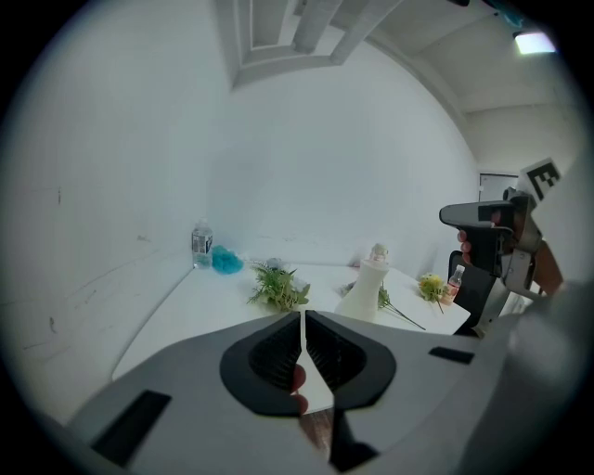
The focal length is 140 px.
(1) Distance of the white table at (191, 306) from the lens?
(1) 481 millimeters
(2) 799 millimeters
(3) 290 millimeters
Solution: (3)
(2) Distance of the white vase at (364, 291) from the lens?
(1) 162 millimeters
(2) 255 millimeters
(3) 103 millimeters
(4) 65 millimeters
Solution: (2)
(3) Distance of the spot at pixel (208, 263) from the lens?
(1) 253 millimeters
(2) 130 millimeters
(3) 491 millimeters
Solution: (3)
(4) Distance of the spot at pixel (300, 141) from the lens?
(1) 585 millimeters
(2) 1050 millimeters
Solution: (1)
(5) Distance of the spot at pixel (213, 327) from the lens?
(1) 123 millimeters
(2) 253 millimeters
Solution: (2)
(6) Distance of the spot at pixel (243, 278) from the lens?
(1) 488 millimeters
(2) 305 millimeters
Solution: (1)
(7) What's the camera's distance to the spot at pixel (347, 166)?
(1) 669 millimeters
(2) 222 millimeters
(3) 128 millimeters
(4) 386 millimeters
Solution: (1)
